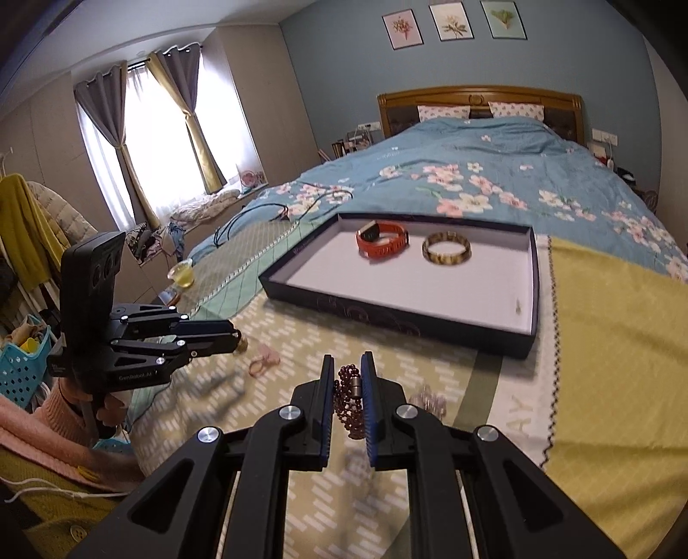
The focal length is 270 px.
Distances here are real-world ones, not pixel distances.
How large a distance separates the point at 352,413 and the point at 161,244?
220.2cm

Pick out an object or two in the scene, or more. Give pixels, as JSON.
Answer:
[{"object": "dark red beaded bracelet", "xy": [346, 400]}]

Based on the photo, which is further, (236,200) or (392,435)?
(236,200)

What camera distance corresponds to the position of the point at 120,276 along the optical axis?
1.442m

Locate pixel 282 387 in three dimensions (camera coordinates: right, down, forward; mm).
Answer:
(-54, 78, 216)

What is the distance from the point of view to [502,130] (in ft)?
4.135

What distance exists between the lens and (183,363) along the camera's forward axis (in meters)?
0.173

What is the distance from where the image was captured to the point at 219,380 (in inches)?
9.29

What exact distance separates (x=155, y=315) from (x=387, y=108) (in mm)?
2506

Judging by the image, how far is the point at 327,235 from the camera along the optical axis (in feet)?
1.328

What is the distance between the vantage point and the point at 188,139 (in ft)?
6.172

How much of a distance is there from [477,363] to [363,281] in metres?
0.162

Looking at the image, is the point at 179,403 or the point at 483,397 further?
the point at 179,403

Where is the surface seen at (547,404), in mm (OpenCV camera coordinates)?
(145, 77, 137)

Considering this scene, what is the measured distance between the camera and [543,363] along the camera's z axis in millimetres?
164

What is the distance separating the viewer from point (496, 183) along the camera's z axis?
680 mm

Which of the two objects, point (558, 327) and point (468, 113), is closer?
point (558, 327)

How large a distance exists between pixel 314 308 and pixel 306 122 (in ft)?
9.854
